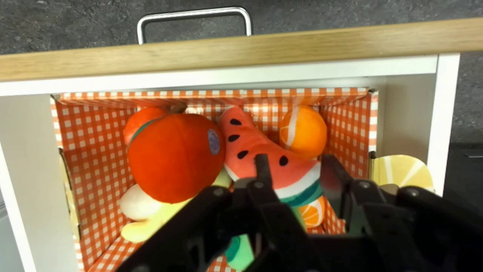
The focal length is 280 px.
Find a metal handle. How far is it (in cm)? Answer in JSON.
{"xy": [194, 14], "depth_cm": 24.5}
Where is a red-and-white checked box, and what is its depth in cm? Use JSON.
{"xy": [94, 166], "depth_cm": 27.4}
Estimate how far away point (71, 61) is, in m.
0.194
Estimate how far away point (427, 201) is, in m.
0.111
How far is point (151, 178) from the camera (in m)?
0.212
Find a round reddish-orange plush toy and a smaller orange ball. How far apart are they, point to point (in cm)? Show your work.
Round reddish-orange plush toy: at (176, 156), depth ≈ 20.9 cm
Smaller orange ball: at (307, 130), depth ≈ 25.7 cm
Offset in the image plane ≈ 11.2 cm
Depth offset = 25.7 − 20.9 = 4.8 cm
Straight-line distance = √(offset in the image plane² + depth offset²) = √(11.2² + 4.8²) = 12.2 cm
